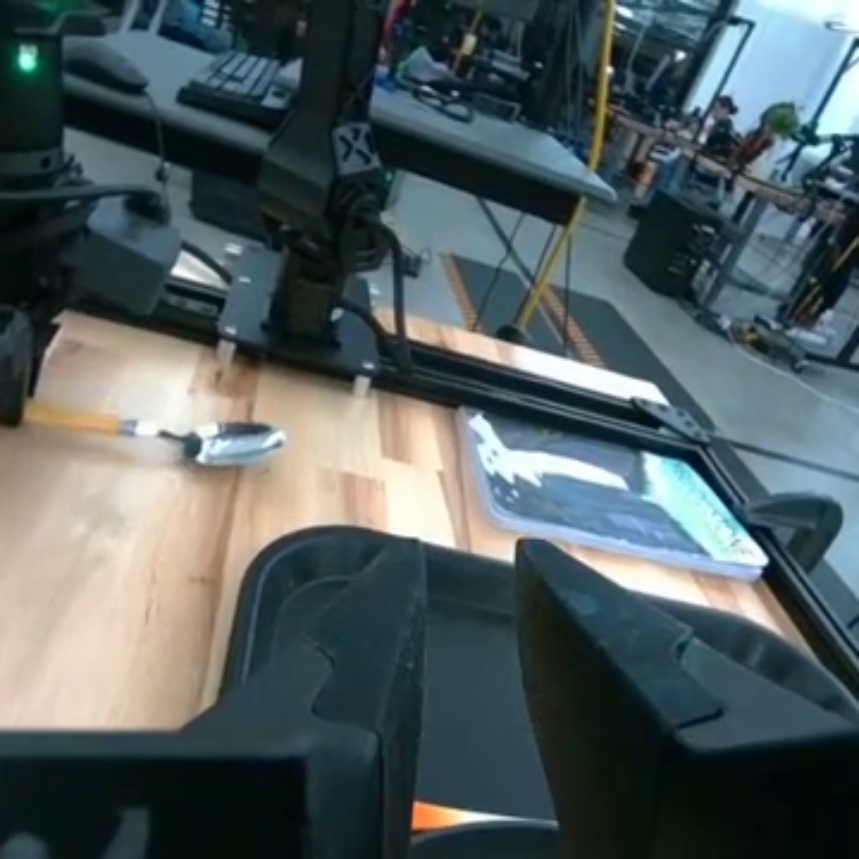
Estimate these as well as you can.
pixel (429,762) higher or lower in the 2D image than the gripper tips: lower
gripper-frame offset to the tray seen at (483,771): 24 millimeters right, 208 millimeters down and 174 millimeters forward
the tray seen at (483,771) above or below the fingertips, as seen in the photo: below
